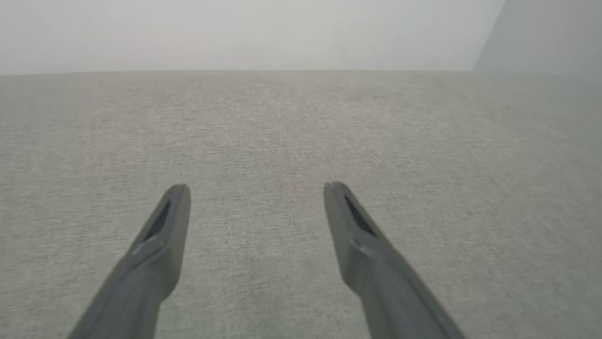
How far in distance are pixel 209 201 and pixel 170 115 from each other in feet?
0.368

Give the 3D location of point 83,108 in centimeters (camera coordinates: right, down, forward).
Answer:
(-19.7, -5.4, 27.9)

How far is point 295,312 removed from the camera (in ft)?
0.578

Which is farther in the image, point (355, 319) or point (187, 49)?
point (187, 49)

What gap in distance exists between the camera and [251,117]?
0.983 feet

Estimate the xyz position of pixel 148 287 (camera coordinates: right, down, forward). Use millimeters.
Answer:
(-33, 25, 71)

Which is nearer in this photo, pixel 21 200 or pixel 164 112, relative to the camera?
pixel 21 200

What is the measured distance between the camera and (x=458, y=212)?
247 millimetres

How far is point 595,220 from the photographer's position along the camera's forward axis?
0.267 metres

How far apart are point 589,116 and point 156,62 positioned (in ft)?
1.910

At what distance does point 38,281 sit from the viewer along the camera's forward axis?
16.1cm

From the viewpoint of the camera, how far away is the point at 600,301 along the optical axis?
0.715 feet

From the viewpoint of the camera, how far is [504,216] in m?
0.252

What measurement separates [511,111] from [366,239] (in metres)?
0.369

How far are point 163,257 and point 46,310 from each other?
13.0 centimetres

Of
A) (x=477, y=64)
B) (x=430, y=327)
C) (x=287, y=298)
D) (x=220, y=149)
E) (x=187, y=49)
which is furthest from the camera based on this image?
(x=477, y=64)

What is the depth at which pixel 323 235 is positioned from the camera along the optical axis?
0.212m

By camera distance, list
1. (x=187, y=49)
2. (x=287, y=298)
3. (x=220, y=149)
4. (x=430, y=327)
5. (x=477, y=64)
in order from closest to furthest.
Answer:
(x=430, y=327), (x=287, y=298), (x=220, y=149), (x=187, y=49), (x=477, y=64)

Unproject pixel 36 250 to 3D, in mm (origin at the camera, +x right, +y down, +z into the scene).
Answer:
(-147, 46, 172)

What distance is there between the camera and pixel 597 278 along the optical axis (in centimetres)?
22.9

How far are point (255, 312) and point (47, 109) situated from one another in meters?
0.258

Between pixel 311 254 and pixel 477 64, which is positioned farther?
pixel 477 64
